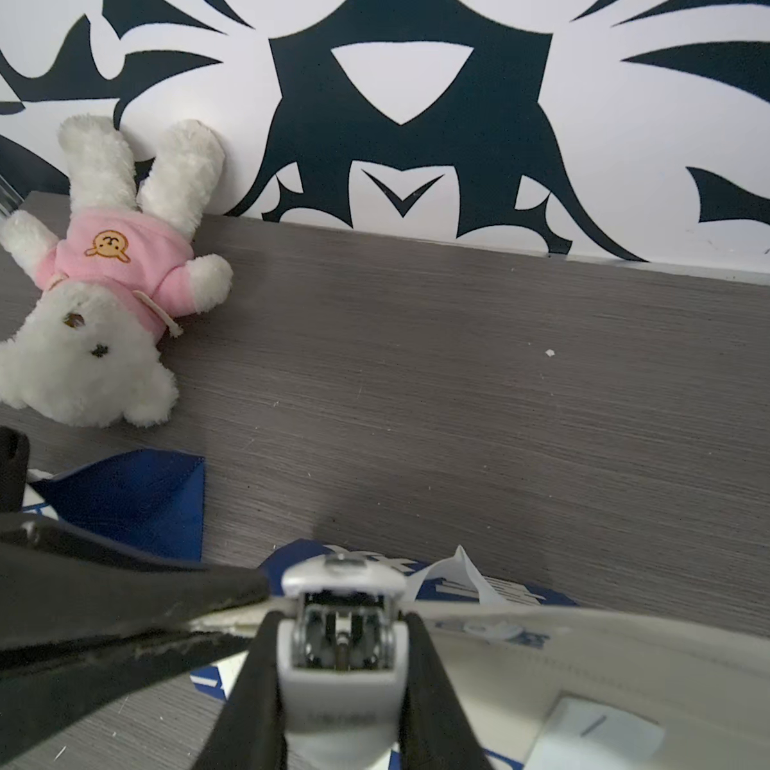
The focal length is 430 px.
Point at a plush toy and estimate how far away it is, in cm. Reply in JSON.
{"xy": [122, 276], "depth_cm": 40.5}
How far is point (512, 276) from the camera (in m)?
0.443
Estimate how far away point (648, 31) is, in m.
0.295
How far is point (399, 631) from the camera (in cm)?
7.6
